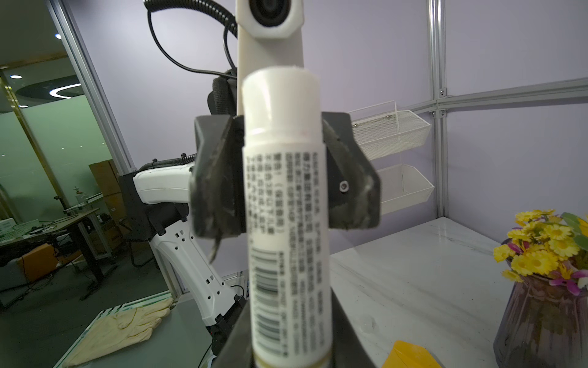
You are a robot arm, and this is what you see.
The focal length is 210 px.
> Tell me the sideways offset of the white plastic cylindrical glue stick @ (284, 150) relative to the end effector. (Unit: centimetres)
left by 0.2 cm
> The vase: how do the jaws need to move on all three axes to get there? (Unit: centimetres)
right by 34.5 cm, down by 22.3 cm and forward by 11.6 cm
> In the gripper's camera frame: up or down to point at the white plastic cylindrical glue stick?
up
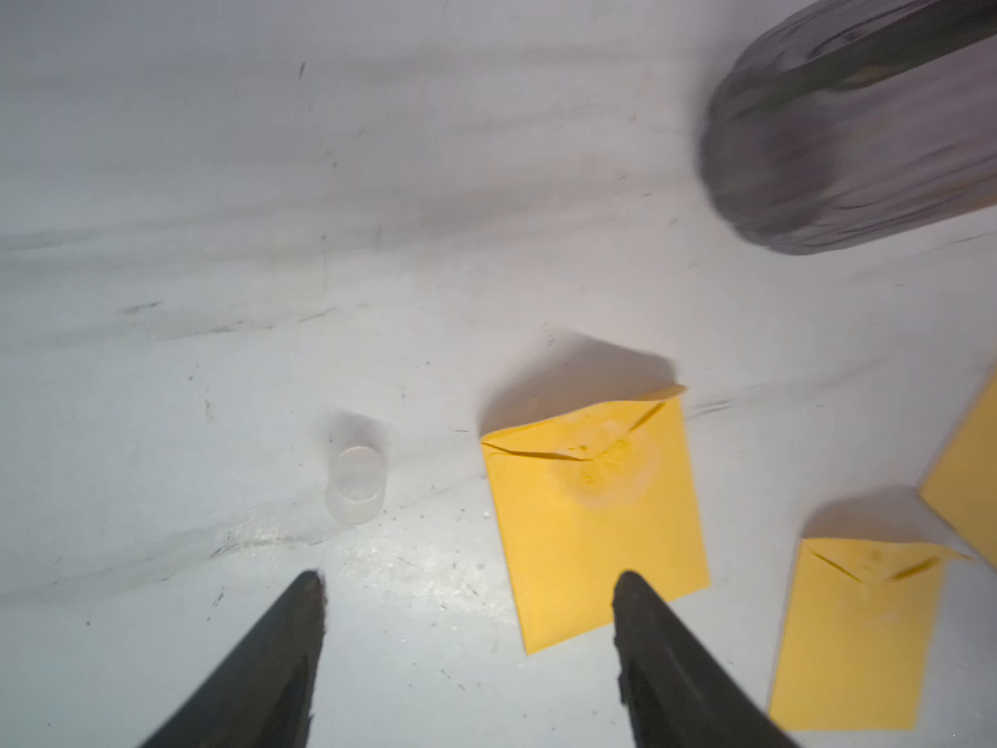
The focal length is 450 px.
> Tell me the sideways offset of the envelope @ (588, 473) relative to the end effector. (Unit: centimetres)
right by 6.0 cm
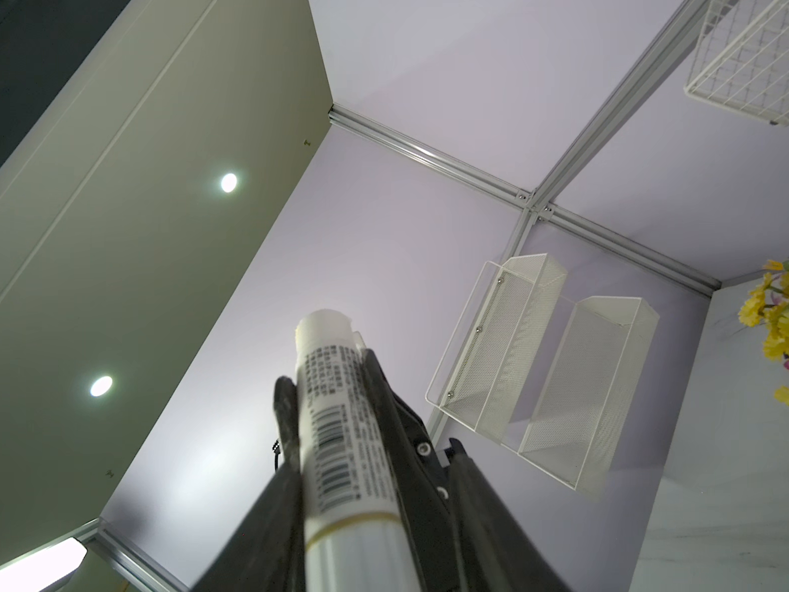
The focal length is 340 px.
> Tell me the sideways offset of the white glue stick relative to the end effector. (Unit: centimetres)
left by 0.4 cm
